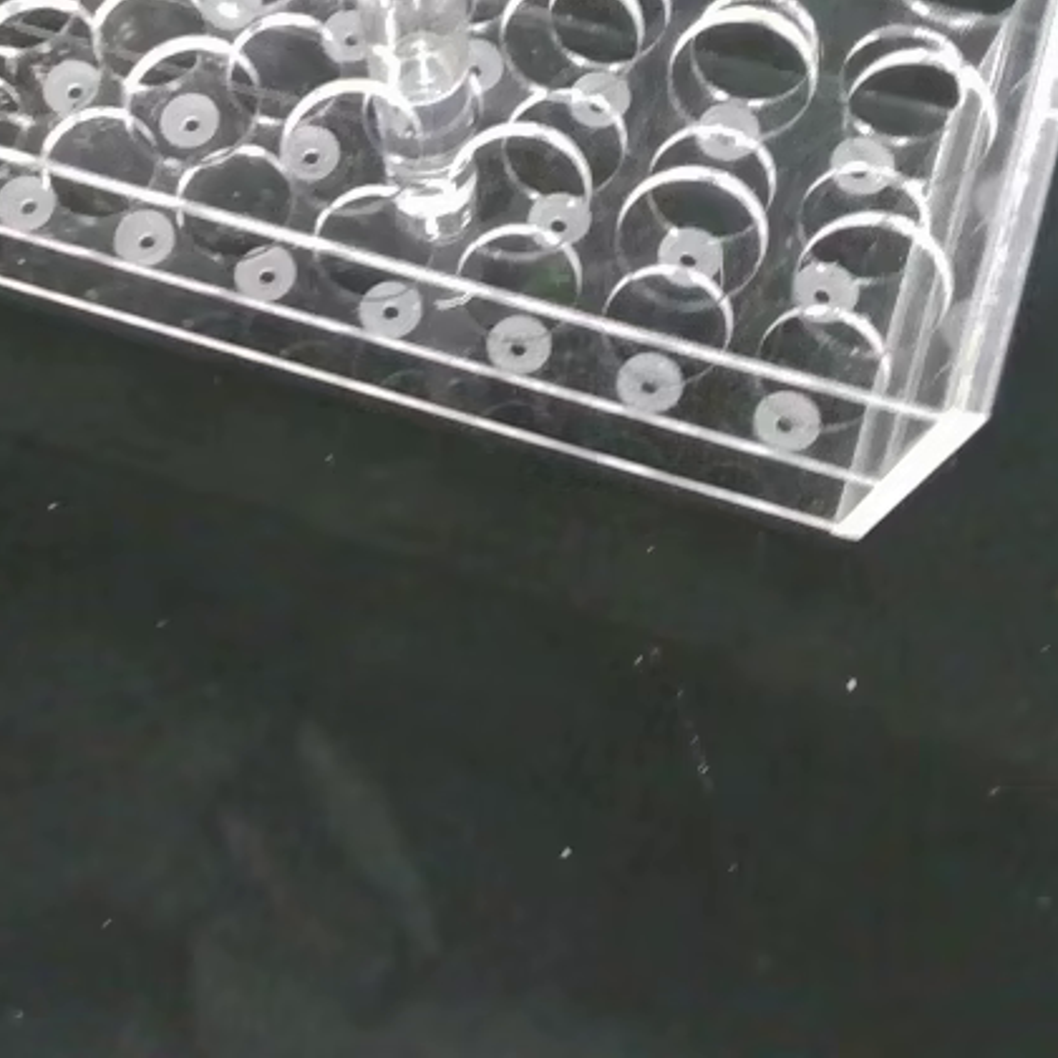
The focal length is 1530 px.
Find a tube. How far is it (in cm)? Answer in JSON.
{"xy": [406, 26], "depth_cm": 21.9}
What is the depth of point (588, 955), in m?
0.247
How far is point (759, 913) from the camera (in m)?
0.247
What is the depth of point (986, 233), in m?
0.204
